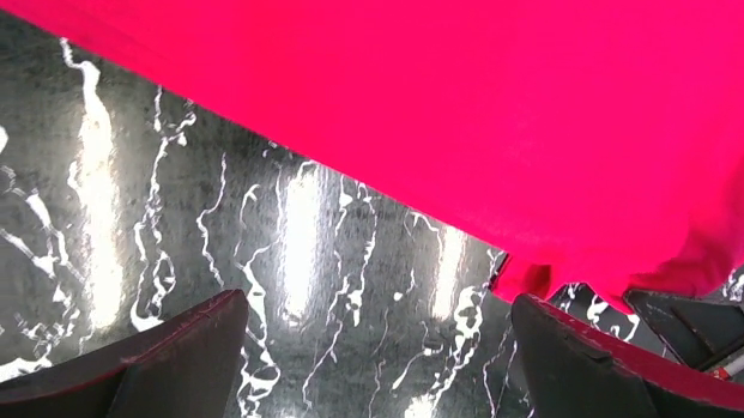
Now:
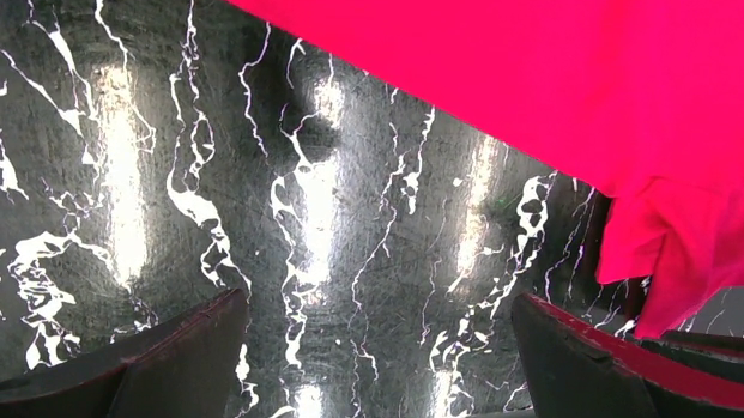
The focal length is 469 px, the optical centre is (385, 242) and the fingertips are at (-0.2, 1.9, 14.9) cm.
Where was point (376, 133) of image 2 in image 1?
[322, 261]
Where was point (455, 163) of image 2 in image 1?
[395, 280]
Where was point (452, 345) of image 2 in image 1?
out of view
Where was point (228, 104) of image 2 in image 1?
[187, 245]
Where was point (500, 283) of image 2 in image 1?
[441, 377]
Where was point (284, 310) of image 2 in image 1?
[240, 413]
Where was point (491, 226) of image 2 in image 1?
[430, 330]
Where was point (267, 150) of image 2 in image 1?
[223, 279]
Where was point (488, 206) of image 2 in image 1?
[426, 315]
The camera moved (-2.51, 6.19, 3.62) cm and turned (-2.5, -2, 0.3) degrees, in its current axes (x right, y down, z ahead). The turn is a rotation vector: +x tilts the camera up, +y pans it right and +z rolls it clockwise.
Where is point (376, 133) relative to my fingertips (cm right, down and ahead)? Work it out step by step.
Match in image 1: (322, 261)
Lens distortion: small
With the camera's turn undone = (322, 261) rotated by (2.5, 2, -0.3) degrees = (339, 241)
Parallax in y = 241 - 133 = 108 px
Pixels from centre = 241 - 242 = -1 px
Depth = (focal length * move down - pixels from centre * move ahead) / parallax = (469 * 6.19 - (-1) * 3.62) / 108 = (2903.11 - (-3.62)) / 108 = 2906.73 / 108 = 26.9 cm
Right of the camera = (x - centre x) * depth / focal length = (376 - 385) * 26.9 / 469 = -0.5 cm
Down from the camera = (y - centre y) * depth / focal length = (133 - 242) * 26.9 / 469 = -6.3 cm
From the fingertips = (right, down, depth) - fingertips = (-0.5, -6.3, 26.9) - (-0.2, 1.9, 14.9) = (-0.3, -8.2, 12.0) cm
Would closing now pinch that exact spot? no
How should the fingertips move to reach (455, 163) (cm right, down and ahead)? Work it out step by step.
Match in image 1: (395, 280)
Lens distortion: small
With the camera's turn undone = (395, 280) rotated by (2.5, 2, -0.3) degrees = (411, 259)
Parallax in y = 259 - 163 = 96 px
Pixels from centre = 259 - 242 = 17 px
Depth = (focal length * move down - pixels from centre * move ahead) / parallax = (469 * 6.19 - 17 * 3.62) / 96 = (2903.11 - 61.54) / 96 = 2841.57 / 96 = 29.6 cm
Right of the camera = (x - centre x) * depth / focal length = (455 - 385) * 29.6 / 469 = 4.4 cm
Down from the camera = (y - centre y) * depth / focal length = (163 - 242) * 29.6 / 469 = -5.0 cm
From the fingertips = (right, down, depth) - fingertips = (4.4, -5.0, 29.6) - (-0.2, 1.9, 14.9) = (4.6, -6.9, 14.7) cm
Would closing now pinch that exact spot? no
